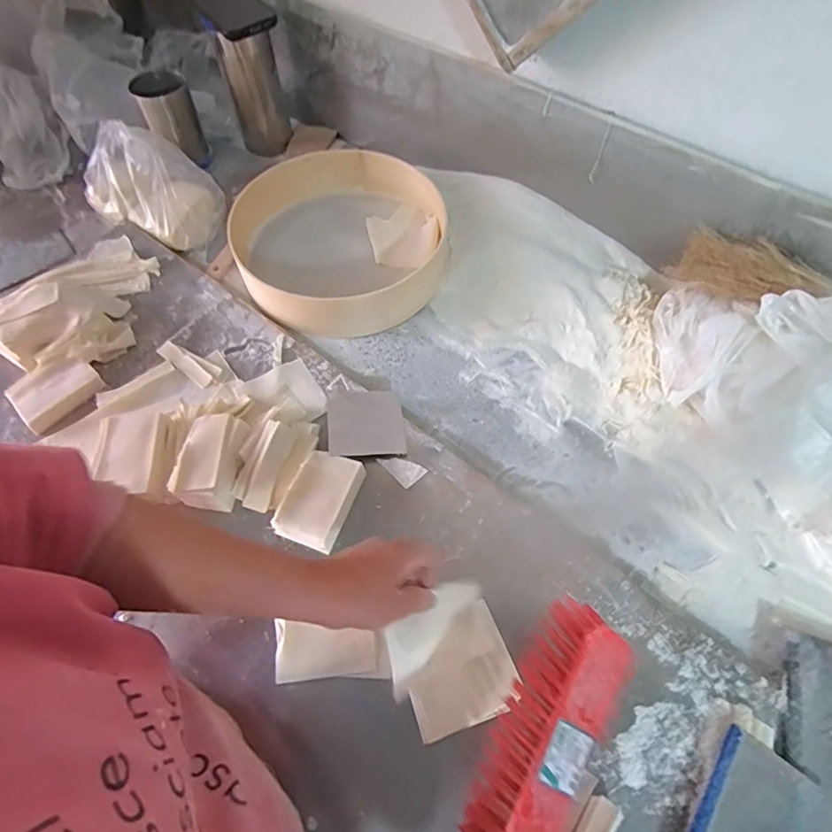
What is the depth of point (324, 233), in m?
0.682
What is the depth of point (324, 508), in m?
0.524
